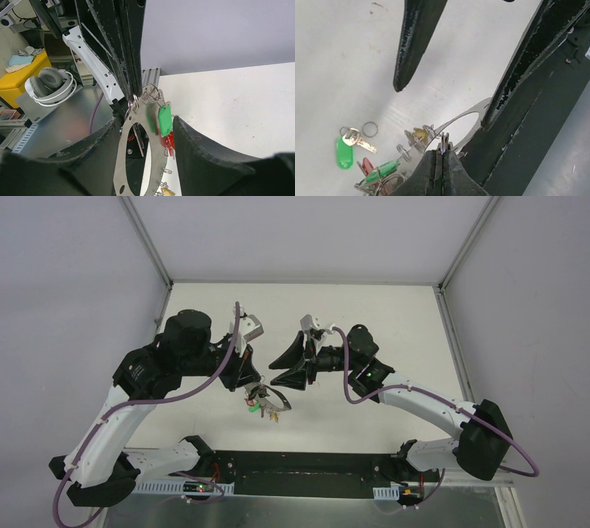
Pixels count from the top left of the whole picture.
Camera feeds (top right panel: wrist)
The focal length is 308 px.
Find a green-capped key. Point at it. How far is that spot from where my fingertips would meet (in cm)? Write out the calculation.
Where the fingertips would meet: at (443, 155), depth ≈ 14.9 cm
Green-capped key: at (344, 152), depth ≈ 44.0 cm
Forward = object depth - fingertip depth = 44.0 - 14.9 = 29.1 cm
Right of the fingertips ≈ -14.5 cm
Down from the fingertips ≈ 3.2 cm
Straight-line distance = √(forward² + right² + down²) = √(29.1² + (-14.5)² + 3.2²) = 32.7 cm
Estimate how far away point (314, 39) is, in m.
0.45
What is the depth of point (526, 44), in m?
0.13
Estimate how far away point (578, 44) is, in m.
0.54
